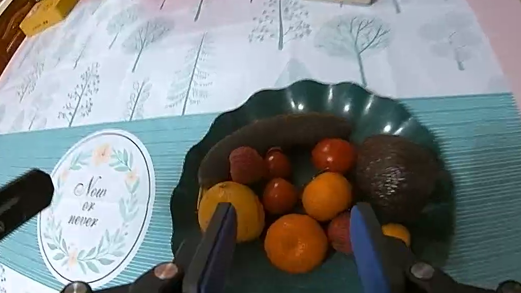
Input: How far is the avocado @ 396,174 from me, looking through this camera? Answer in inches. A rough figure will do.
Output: about 8 inches
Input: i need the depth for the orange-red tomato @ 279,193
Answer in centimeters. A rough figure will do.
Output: about 24 centimeters
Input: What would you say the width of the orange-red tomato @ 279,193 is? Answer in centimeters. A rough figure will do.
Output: about 3 centimeters
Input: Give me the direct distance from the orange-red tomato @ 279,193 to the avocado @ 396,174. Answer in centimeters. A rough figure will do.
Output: about 9 centimeters
